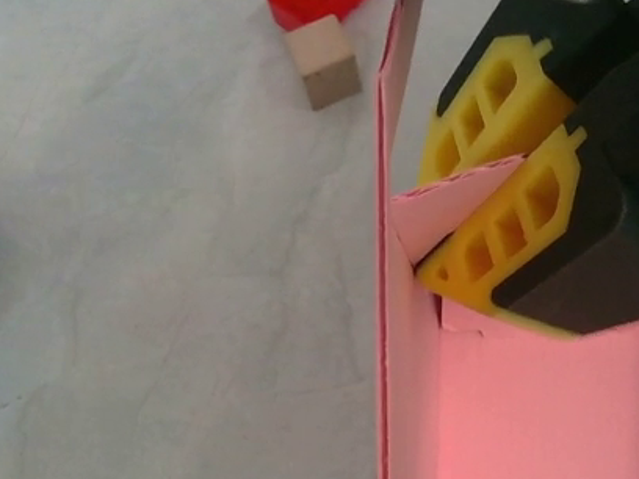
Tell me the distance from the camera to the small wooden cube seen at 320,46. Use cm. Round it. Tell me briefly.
Maybe 31 cm.
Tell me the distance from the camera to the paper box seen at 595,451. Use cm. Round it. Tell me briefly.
Maybe 24 cm.
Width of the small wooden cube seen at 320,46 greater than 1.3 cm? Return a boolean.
True
